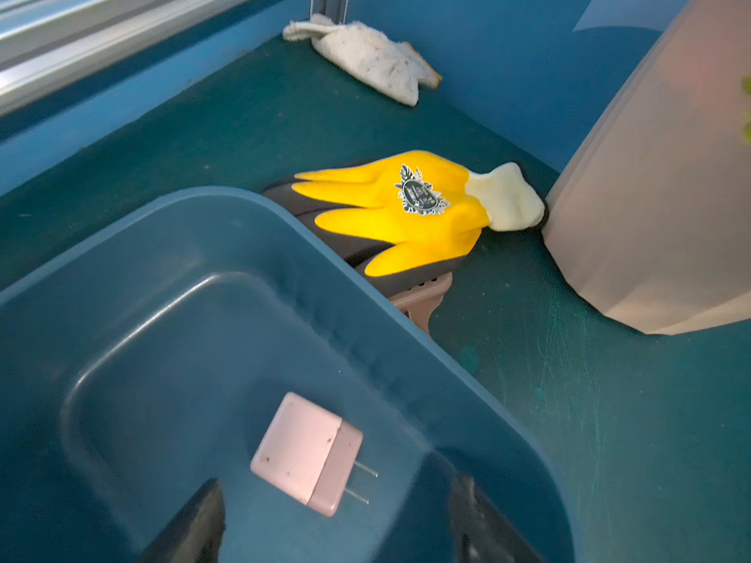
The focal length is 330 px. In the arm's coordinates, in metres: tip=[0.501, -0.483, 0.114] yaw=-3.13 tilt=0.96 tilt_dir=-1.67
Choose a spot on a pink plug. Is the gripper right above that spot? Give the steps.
Pink plug: at (306, 455)
Where the gripper would land: (314, 475)
Gap right in the image ≈ -0.005 m
Gap up in the image ≈ 0.008 m
Image right, in the arm's axes = (cos(yaw), sin(yaw)) = (cos(-3.13), sin(-3.13)) = (-1.000, -0.012)
Image up, in the arm's axes = (-sin(yaw), cos(yaw)) = (0.012, -1.000)
Move = gap right · image right + gap up · image up = -0.005 · (-1.000, -0.012) + 0.008 · (0.012, -1.000) = (0.005, -0.008) m
New position = tip + move = (0.501, -0.483) + (0.005, -0.008) = (0.506, -0.491) m
Length of the move = √(0.005² + (-0.008)²) = 0.009 m
Lined up (within 0.02 m)? 0.009 < 0.02, so yes
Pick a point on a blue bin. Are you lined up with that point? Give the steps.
Blue bin: at (27, 293)
Where the gripper would land: (314, 475)
Gap right in the image ≈ -0.123 m
Gap up in the image ≈ 0.061 m
Image right, in the arm's axes = (cos(yaw), sin(yaw)) = (cos(-3.13), sin(-3.13)) = (-1.000, -0.012)
Image up, in the arm's axes = (-sin(yaw), cos(yaw)) = (0.012, -1.000)
Move = gap right · image right + gap up · image up = -0.123 · (-1.000, -0.012) + 0.061 · (0.012, -1.000) = (0.124, -0.060) m
New position = tip + move = (0.501, -0.483) + (0.124, -0.060) = (0.625, -0.543) m
Length of the move = √(0.124² + (-0.060)²) = 0.138 m
Lined up (within 0.02 m)? 0.138 ≥ 0.02, so no
